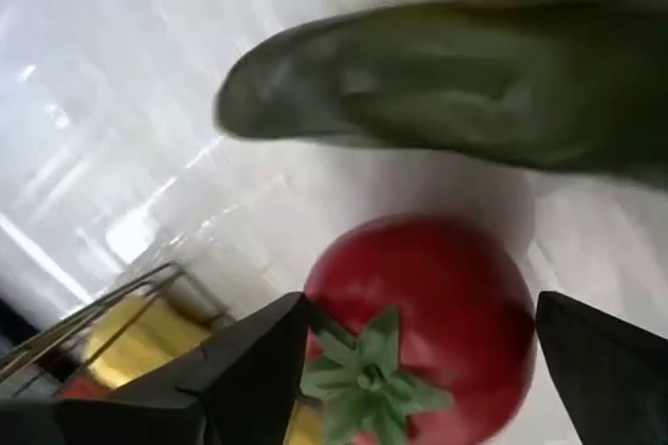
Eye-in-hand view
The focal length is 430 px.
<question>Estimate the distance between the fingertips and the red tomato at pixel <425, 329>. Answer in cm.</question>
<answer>The gap is 1.6 centimeters.</answer>
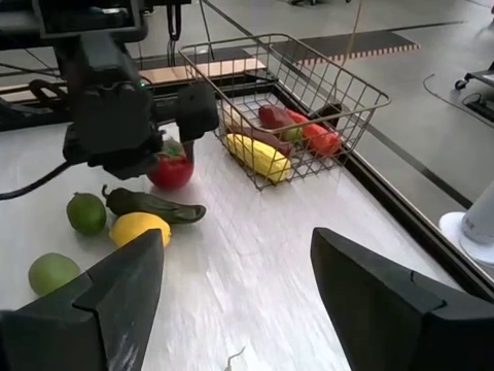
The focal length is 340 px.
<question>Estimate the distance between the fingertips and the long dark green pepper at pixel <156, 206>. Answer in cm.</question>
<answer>The gap is 32.1 centimeters.</answer>
